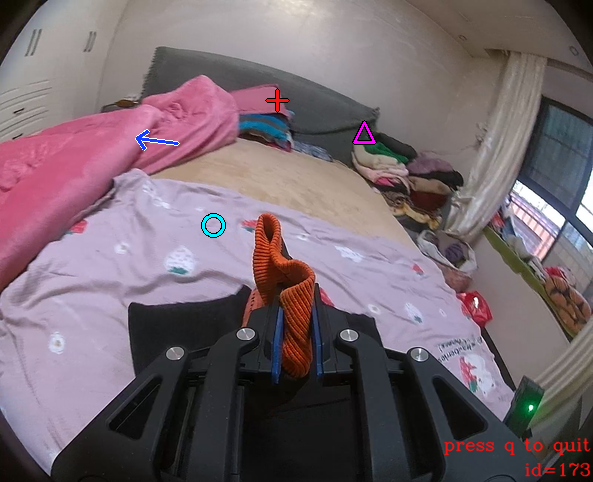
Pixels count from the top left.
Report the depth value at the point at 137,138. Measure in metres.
0.55 m

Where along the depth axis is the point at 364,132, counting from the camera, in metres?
1.90 m

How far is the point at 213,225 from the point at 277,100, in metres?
1.42 m

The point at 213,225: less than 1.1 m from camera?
yes

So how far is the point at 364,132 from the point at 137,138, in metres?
1.89 m

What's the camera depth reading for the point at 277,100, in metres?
1.51 m

